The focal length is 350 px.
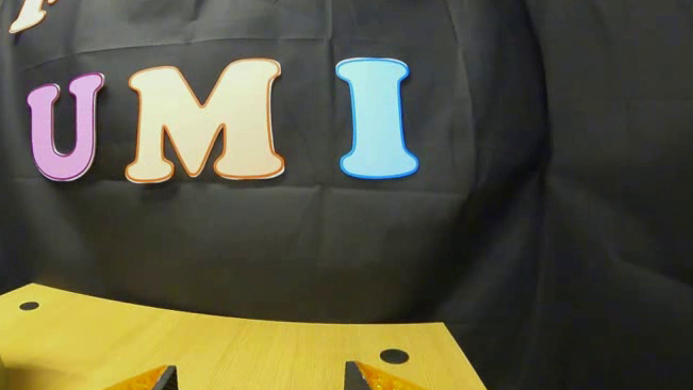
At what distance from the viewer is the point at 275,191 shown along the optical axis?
2.366ft

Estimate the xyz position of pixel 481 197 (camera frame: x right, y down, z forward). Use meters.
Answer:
(0.319, -0.003, 0.781)

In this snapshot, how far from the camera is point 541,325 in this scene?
78.3 cm

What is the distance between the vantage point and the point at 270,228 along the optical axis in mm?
723

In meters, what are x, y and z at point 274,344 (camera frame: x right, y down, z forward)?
(-0.125, 0.316, 0.593)

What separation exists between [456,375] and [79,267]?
0.916m

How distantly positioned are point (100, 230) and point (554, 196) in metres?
1.136

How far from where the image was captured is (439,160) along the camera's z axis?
76.1 centimetres

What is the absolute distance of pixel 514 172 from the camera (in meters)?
0.797

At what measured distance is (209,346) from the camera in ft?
1.802

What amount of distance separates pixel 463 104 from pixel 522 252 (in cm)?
43.1

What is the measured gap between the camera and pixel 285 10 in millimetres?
740

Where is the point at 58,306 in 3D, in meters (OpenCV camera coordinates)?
(-0.667, 0.284, 0.577)

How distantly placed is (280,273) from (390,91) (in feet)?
1.676

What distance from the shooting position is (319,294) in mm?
745

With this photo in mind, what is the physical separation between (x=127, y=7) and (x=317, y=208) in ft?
2.575

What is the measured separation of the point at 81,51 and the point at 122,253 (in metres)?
0.630

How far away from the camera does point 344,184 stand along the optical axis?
0.736m
